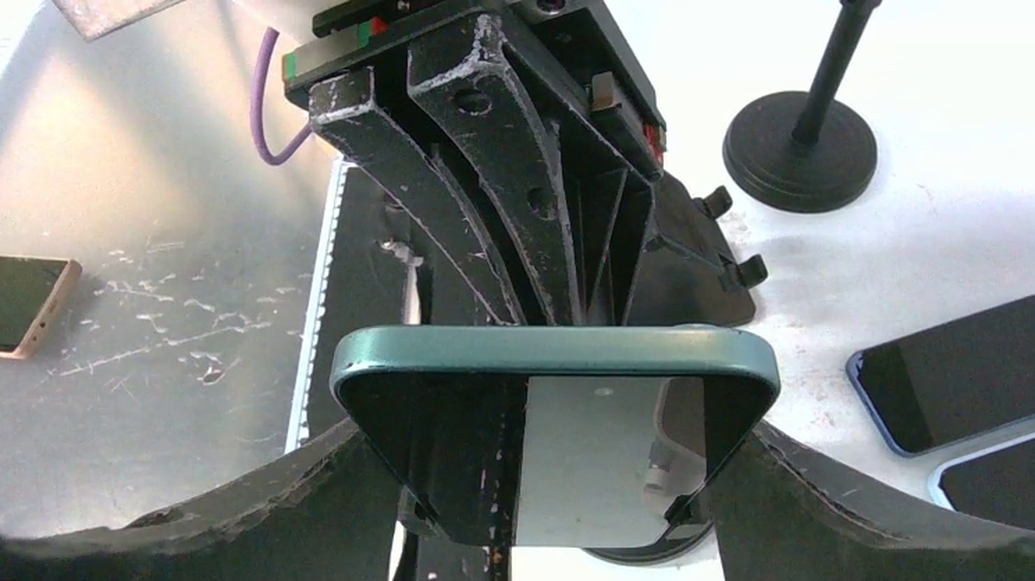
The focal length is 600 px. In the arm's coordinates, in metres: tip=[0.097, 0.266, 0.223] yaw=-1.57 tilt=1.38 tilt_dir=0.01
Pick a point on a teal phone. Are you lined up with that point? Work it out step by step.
Teal phone: pixel (554, 431)
Going straight down, the gripper lands at: (580, 548)
Error right in the image: about 0.002 m
Error up in the image: about -0.019 m (measured parallel to the ground, though from here the point appears above the landing spot)
Image right, in the arm's axes = (cos(yaw), sin(yaw)) = (cos(-1.57), sin(-1.57)) = (0.001, -1.000)
Image up, in the arm's axes = (-sin(yaw), cos(yaw)) = (1.000, 0.001)
Move = error right * image right + error up * image up = 0.002 * (0.001, -1.000) + (-0.019) * (1.000, 0.001) = (-0.019, -0.002) m
New position = tip + move = (0.097, 0.266) + (-0.019, -0.002) = (0.078, 0.264) m
Distance to move = sqrt((-0.019)^2 + (-0.002)^2) = 0.019 m
Lined up (within 0.02 m)? 0.019 < 0.02, so yes
